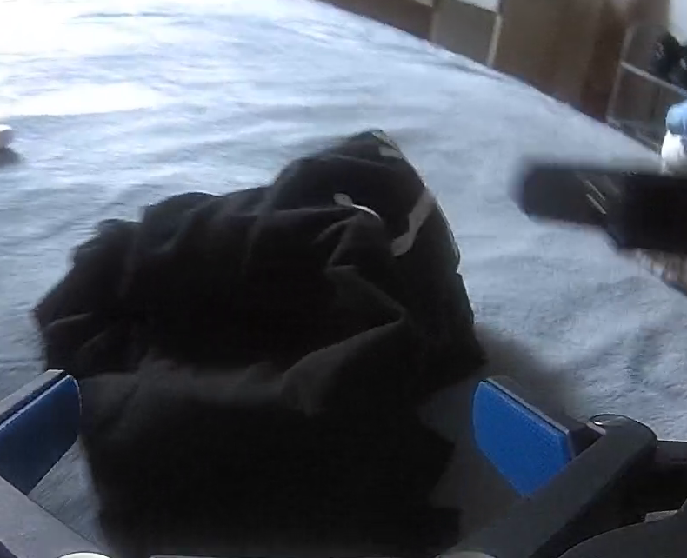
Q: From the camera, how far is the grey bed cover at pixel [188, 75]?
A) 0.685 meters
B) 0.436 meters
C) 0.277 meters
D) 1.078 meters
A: A
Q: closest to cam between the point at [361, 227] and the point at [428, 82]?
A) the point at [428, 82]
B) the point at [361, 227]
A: B
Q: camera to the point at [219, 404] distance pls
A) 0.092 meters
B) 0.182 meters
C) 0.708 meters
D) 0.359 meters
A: B
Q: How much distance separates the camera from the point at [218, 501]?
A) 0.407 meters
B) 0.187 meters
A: B
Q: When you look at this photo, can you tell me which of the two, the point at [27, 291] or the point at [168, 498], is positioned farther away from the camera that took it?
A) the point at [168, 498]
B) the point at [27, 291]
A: B
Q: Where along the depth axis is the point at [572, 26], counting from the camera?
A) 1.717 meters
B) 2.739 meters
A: A
